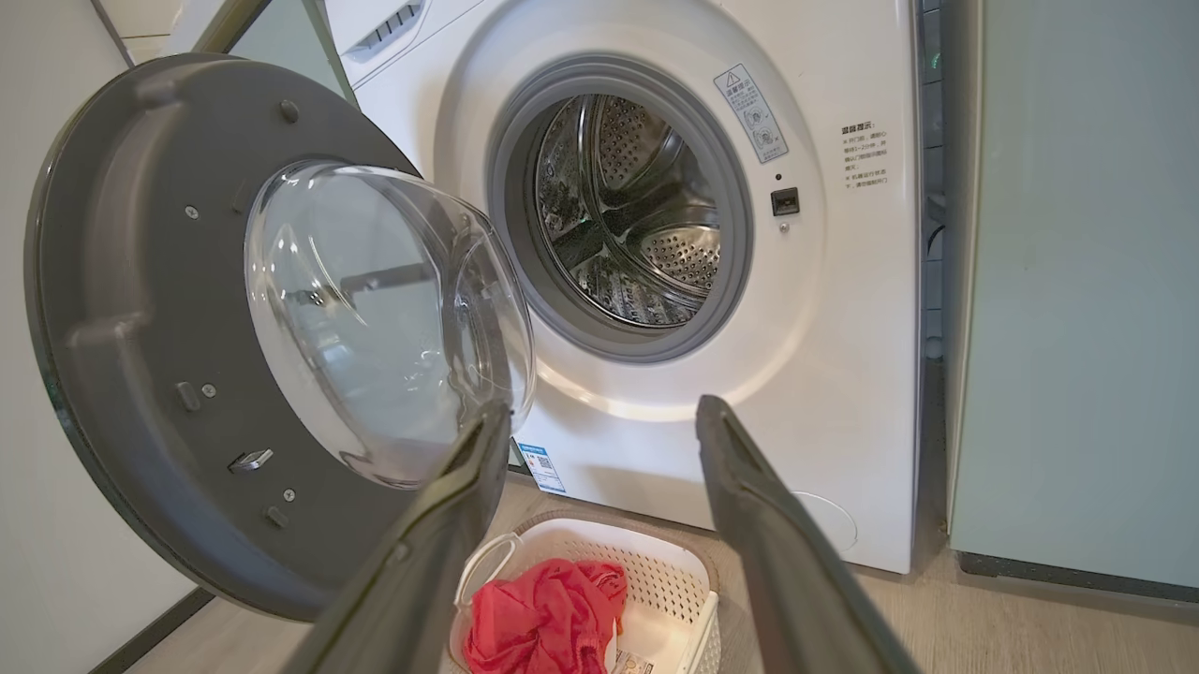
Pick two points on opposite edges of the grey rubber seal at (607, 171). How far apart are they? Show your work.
Actual size: about 33.7 cm
Edges: (560, 61), (686, 352)
Size in pixels = sqrt((686 - 560)^2 + (352 - 61)^2) = 317 px
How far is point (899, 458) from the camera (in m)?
0.458
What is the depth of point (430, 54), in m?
0.497
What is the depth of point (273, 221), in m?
0.325
